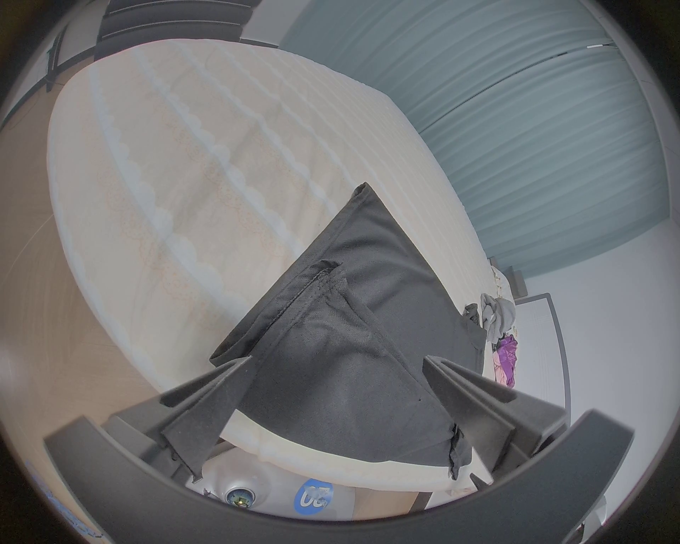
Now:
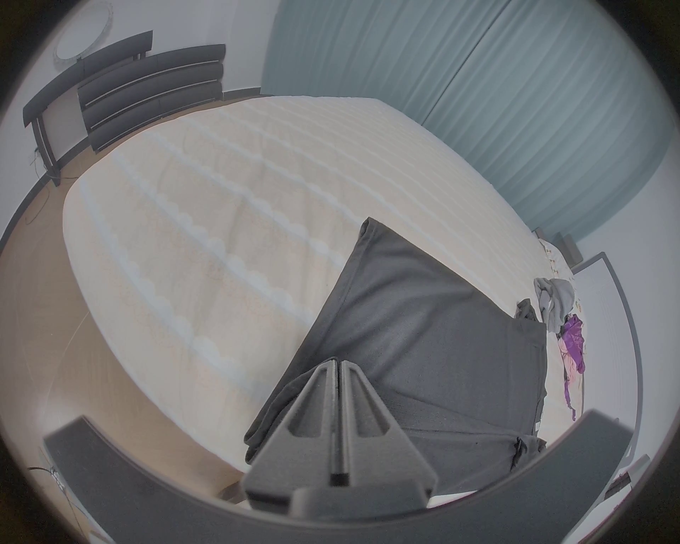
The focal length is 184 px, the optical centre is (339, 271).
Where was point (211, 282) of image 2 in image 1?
[206, 184]
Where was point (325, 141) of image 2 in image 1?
[337, 110]
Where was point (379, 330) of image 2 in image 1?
[357, 279]
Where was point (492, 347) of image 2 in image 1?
[442, 331]
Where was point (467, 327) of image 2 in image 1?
[425, 305]
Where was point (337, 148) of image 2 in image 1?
[346, 119]
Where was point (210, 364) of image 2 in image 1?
[183, 268]
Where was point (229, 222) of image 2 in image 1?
[238, 138]
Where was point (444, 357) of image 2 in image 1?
[406, 324]
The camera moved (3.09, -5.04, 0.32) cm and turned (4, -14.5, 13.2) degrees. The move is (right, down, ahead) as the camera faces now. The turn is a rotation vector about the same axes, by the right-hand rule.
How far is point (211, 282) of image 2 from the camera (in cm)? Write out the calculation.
Same point in image 1: (206, 184)
Lens distortion: too large to triangulate
Depth by eye ≈ 15.1 cm
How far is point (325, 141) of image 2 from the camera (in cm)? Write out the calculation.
Same point in image 1: (337, 110)
Lens distortion: too large to triangulate
Depth by eye ≈ 33.9 cm
